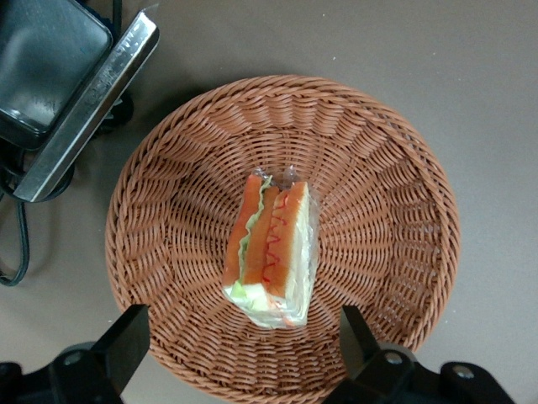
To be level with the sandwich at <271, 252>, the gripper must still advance 0.05 m.
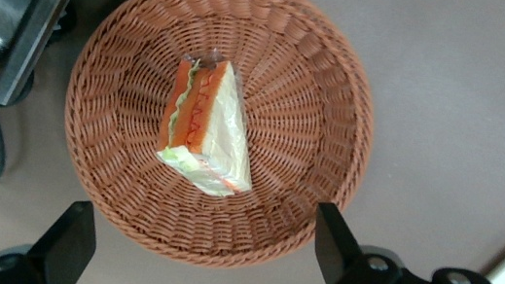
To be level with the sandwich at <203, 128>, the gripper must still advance 0.13 m.
